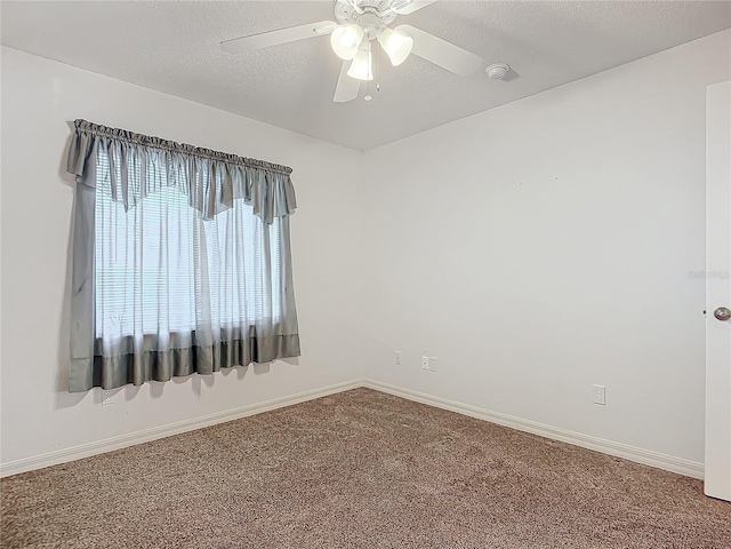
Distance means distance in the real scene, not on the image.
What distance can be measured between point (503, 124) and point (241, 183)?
2.06 metres

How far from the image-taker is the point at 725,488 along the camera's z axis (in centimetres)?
206

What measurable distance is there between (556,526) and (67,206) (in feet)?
10.3

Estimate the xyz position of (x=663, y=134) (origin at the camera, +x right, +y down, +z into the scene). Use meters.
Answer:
(1.73, -0.81, 2.46)

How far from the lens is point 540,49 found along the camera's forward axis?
8.01ft

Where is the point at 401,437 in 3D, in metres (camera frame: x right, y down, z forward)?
(0.25, 1.11, 2.90)

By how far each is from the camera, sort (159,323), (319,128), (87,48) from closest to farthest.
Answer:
(87,48), (159,323), (319,128)

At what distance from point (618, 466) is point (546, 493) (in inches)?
24.7

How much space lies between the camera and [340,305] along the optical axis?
4.13 m

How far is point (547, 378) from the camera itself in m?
2.94

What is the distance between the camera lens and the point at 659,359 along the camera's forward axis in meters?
2.46

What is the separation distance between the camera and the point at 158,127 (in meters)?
2.96

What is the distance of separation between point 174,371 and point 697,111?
11.8 feet

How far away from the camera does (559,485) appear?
7.27 ft

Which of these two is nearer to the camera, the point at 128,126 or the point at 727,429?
the point at 727,429

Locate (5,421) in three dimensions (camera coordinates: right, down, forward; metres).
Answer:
(-2.00, 0.81, 2.35)

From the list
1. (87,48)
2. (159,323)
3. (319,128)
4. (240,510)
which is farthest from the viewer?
(319,128)

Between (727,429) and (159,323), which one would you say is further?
(159,323)

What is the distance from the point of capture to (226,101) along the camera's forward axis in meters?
3.12

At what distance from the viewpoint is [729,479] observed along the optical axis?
206 cm

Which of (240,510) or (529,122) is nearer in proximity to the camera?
(240,510)

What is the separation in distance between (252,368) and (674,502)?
280 cm

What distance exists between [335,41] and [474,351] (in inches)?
96.4
